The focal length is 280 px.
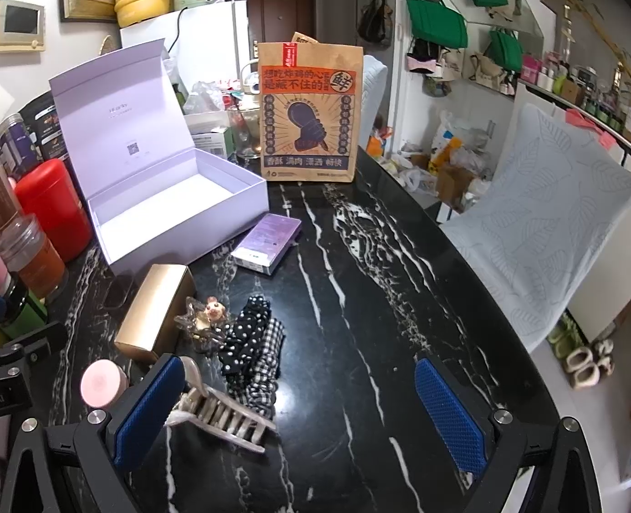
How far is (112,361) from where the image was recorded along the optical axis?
0.217 metres

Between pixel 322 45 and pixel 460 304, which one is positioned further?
pixel 322 45

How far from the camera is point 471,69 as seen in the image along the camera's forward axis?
1.667m

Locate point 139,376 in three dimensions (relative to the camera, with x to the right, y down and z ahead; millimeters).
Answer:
(-167, 112, 210)

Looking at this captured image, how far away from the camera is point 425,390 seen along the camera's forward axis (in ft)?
0.316

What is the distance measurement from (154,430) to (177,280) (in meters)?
0.201

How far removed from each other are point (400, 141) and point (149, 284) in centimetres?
220.2

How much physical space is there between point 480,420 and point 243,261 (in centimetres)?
28.3

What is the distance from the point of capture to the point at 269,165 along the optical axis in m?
0.439

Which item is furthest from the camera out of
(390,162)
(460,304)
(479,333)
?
(390,162)

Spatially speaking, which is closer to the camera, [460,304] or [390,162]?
[460,304]

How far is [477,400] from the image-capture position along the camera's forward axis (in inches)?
2.84

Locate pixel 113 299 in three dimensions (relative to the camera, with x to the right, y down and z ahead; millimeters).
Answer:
(-201, 40, 224)

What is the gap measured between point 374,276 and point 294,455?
20.4 cm

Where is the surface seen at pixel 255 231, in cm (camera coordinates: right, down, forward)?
(-7.4, -3.2, 34.2)

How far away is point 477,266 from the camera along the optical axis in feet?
2.366

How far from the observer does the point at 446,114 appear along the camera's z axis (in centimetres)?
179.8

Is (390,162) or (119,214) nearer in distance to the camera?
(119,214)

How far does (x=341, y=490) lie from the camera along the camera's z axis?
152mm

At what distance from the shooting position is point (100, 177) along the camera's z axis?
354 millimetres

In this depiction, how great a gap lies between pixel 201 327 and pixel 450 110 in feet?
7.924

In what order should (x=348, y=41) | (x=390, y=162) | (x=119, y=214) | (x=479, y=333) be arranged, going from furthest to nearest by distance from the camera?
(x=348, y=41), (x=390, y=162), (x=119, y=214), (x=479, y=333)

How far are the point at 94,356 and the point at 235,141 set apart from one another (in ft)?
1.542
